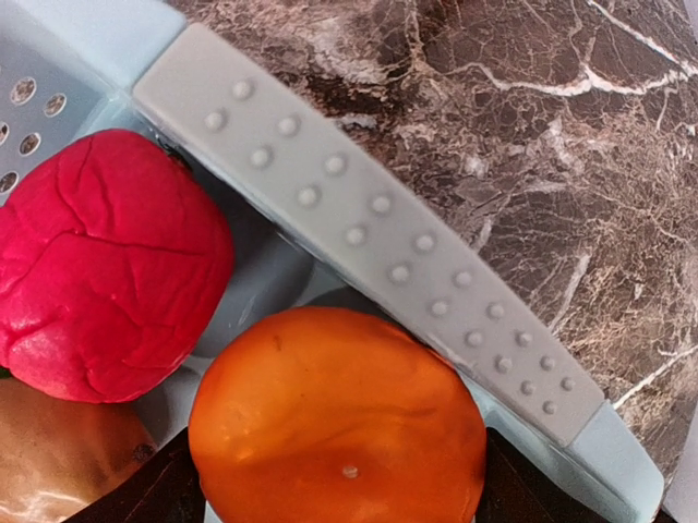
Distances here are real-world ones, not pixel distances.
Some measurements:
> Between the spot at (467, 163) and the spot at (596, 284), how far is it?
Approx. 8.3 cm.
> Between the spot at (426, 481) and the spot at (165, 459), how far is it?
Approx. 6.0 cm.
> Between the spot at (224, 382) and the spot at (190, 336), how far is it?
Approx. 1.5 cm.
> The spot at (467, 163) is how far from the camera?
Approx. 12.6 cm.
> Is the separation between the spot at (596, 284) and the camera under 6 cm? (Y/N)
N.
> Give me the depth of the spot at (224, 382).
Approx. 7.3 cm.
